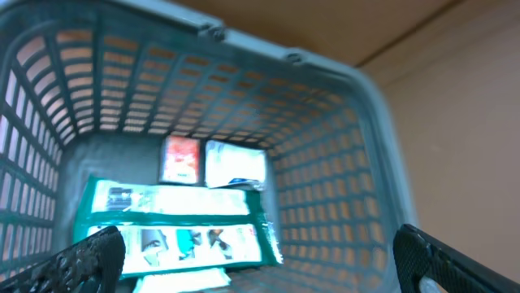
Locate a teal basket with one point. <357, 170>
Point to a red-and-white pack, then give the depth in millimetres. <180, 159>, 428 millimeters
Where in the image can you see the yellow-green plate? Not visible
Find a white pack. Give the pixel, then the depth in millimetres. <236, 165>, 482 millimeters
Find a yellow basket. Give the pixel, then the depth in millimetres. Not found
